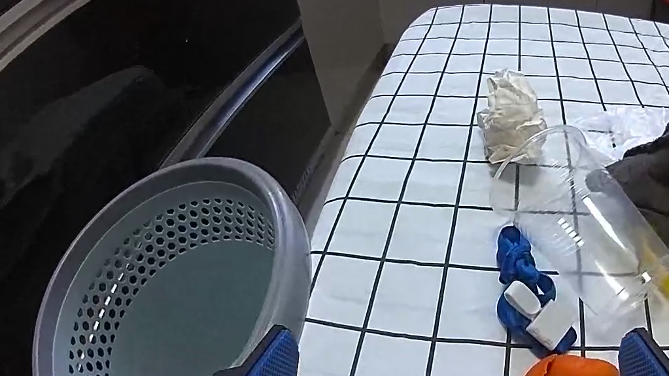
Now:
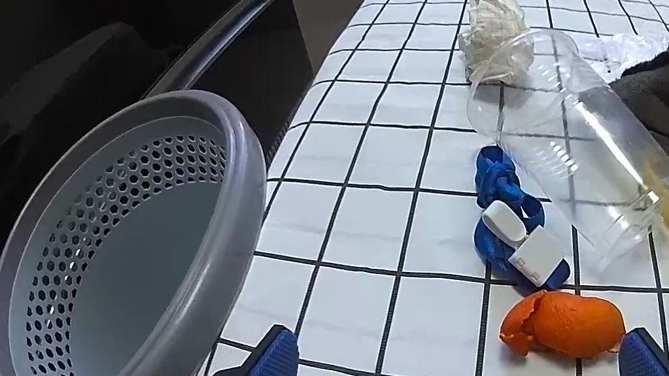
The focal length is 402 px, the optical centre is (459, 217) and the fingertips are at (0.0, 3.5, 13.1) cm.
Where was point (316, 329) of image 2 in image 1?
out of view
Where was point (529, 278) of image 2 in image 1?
[543, 344]
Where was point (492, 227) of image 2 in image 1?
[512, 302]
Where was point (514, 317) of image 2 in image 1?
out of view
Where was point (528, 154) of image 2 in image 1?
[541, 231]
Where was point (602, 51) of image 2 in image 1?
[607, 124]
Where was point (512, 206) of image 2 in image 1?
[529, 284]
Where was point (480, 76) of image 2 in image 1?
[499, 157]
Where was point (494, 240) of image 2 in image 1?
[514, 312]
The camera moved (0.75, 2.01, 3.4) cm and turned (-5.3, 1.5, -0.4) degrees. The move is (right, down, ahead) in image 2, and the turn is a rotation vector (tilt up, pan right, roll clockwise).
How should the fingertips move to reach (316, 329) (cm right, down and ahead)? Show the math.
Match in image 1: out of view, so can't triangulate
Depth ≈ 15.7 cm
Right of the camera ≈ -6.0 cm
Down from the camera ≈ 4.8 cm
Offset = (right, down, depth) − fingertips = (-6.0, 4.8, 15.7) − (0.0, 3.5, 13.1) = (-6.0, 1.3, 2.6) cm
Between the fingers? no
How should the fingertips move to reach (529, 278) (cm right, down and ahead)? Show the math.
Match in image 1: (543, 344)
Lens distortion: too large to triangulate
Depth ≈ 15.8 cm
Right of the camera = (x − centre x) × depth ÷ focal length = (529 − 459) × 15.8 ÷ 402 = 2.8 cm
Down from the camera = (y − centre y) × depth ÷ focal length = (278 − 217) × 15.8 ÷ 402 = 2.4 cm
Offset = (right, down, depth) − fingertips = (2.8, 2.4, 15.8) − (0.0, 3.5, 13.1) = (2.8, -1.1, 2.7) cm
Between the fingers? no
